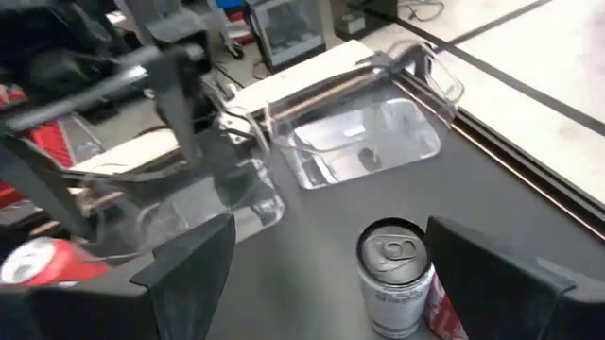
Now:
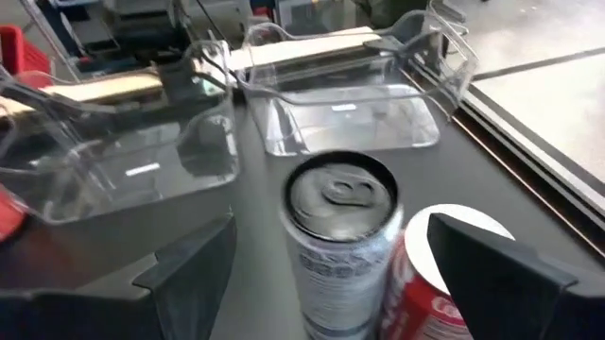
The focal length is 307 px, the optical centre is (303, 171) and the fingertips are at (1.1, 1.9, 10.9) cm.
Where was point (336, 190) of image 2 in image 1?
[392, 250]
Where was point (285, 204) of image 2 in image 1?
[360, 262]
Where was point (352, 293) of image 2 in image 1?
[410, 309]
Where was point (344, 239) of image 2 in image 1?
[404, 283]
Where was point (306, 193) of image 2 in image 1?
[373, 254]
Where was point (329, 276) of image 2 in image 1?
[396, 303]
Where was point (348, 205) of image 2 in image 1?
[401, 259]
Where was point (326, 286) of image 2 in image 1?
[394, 308]
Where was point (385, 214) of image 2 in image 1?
[425, 262]
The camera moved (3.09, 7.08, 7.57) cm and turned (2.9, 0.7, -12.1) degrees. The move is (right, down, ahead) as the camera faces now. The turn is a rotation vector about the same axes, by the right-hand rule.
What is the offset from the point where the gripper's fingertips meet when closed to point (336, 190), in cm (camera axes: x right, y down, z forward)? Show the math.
Same point in image 1: (392, 250)
Lens distortion: small
With the camera's turn undone = (392, 250) rotated by (-2.9, -0.7, 12.1) degrees = (369, 283)
Shift in y = 283 - 190 = 93 px
Pixels from centre = 283 - 171 = 112 px
Depth = (focal length × move down - pixels from centre × move ahead) / shift = (307 × 7.08 - 112 × 7.57) / 93 = (2173.56 - 847.84) / 93 = 1325.72 / 93 = 14.3 cm
Right of the camera = (x - centre x) × depth / focal length = (336 - 303) × 14.3 / 307 = 1.5 cm
Down from the camera = (y - centre y) × depth / focal length = (190 - 171) × 14.3 / 307 = 0.9 cm
From the fingertips = (right, down, depth) - fingertips = (1.5, 0.9, 14.3) - (1.1, 1.9, 10.9) = (0.4, -1.0, 3.4) cm
Between the fingers? no
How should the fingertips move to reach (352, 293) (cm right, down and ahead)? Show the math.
Same point in image 1: (410, 309)
Lens distortion: small
With the camera's turn undone = (410, 309) rotated by (-2.9, -0.7, 12.1) degrees = (375, 347)
Shift in y = 347 - 293 = 54 px
Pixels from centre = 347 - 171 = 176 px
Depth = (focal length × move down - pixels from centre × move ahead) / shift = (307 × 7.08 - 176 × 7.57) / 54 = (2173.56 - 1332.32) / 54 = 841.24 / 54 = 15.6 cm
Right of the camera = (x - centre x) × depth / focal length = (352 - 303) × 15.6 / 307 = 2.5 cm
Down from the camera = (y - centre y) × depth / focal length = (293 - 171) × 15.6 / 307 = 6.2 cm
From the fingertips = (right, down, depth) - fingertips = (2.5, 6.2, 15.6) - (1.1, 1.9, 10.9) = (1.4, 4.3, 4.7) cm
Between the fingers? no
